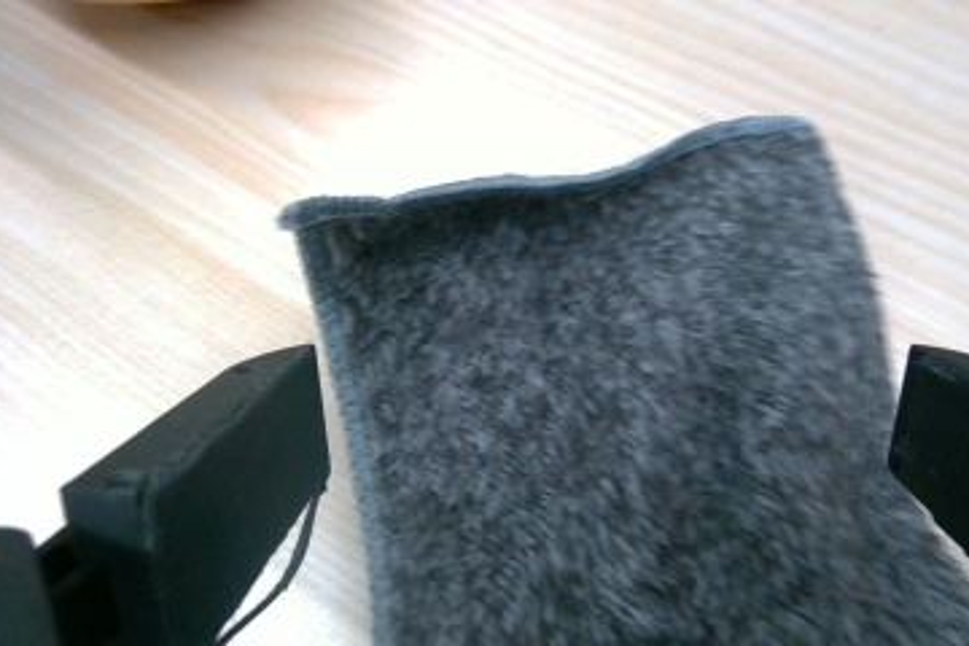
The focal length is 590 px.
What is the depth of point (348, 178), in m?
0.176
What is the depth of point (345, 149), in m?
0.180
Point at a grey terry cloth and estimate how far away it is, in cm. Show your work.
Pixel: (601, 335)
Edges: (355, 476), (887, 378)
Apparent size = √((887 - 355)² + (476 - 378)²) = 541 px
Actual size ≈ 12.1 cm
Distance = focal length · actual size / apparent size = 590 · 12.1 / 541 = 13.2 cm
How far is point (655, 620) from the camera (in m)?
0.110
